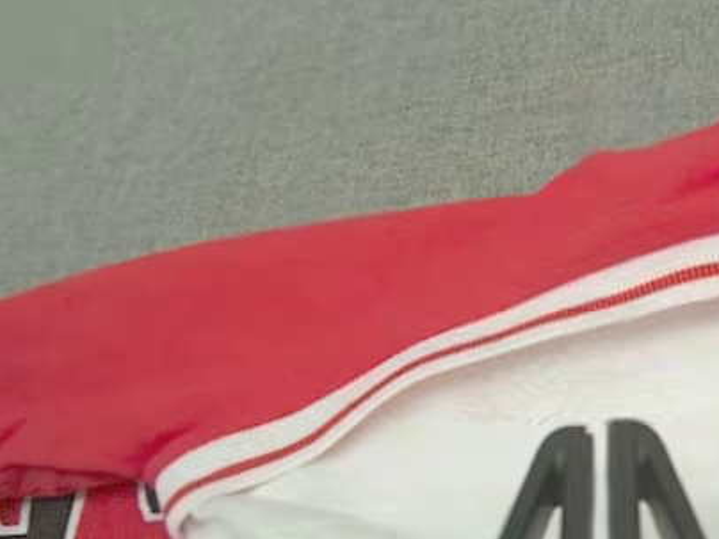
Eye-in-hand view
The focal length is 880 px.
Depth estimate for the surface at <34, 390>, please. Roughly is fine.
Answer: 0.24m
How far is the surface at <634, 191> from where the picture was taken? Roughly is fine.
Answer: 0.18m
how far between the surface at <13, 509> and the surface at <634, 191>
Roughly is fine.
Answer: 0.18m
How much farther from the viewer is the surface at <13, 509> than the surface at <509, 239>? Roughly is fine.
Answer: 0.05m
